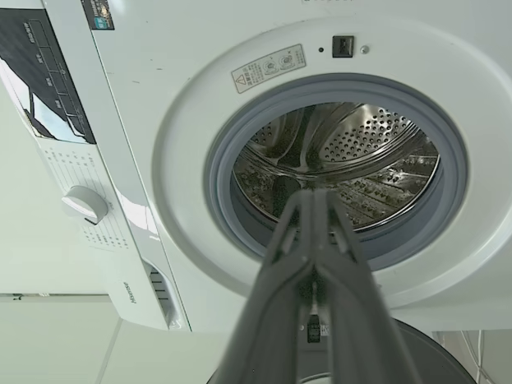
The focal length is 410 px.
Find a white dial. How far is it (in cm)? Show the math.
Location: (83, 203)
Opposite edges: (69, 190), (100, 221)
Apparent size = √((100 − 69)² + (221 − 190)²) = 44 px
Real size ≈ 5.5 cm
Distance = focal length × real size ÷ apparent size = 410 × 5.5 ÷ 44 = 51.2 cm
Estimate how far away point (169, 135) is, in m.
0.475
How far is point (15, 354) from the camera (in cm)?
130.3
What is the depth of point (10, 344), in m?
1.336
